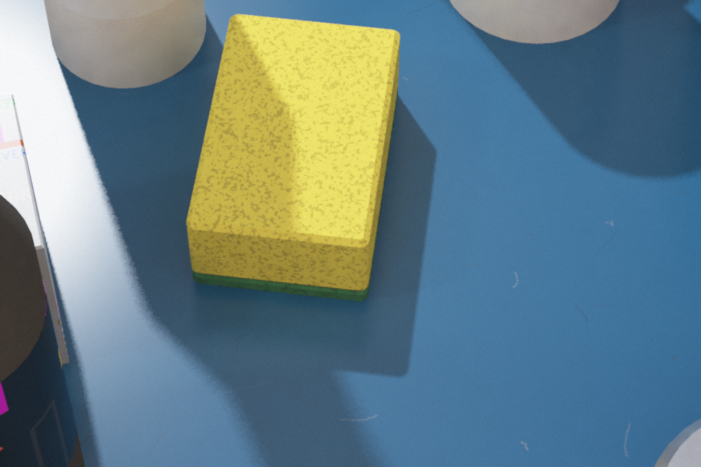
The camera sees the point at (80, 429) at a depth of 0.674 m.
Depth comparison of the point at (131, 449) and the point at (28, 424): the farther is the point at (131, 449).
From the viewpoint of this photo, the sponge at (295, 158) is 0.693 m away.
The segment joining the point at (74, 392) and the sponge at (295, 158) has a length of 0.110 m.
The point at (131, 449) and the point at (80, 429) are 0.019 m apart.
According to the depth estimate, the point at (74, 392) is 0.682 m from the camera.
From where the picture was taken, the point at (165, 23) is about 0.735 m away.
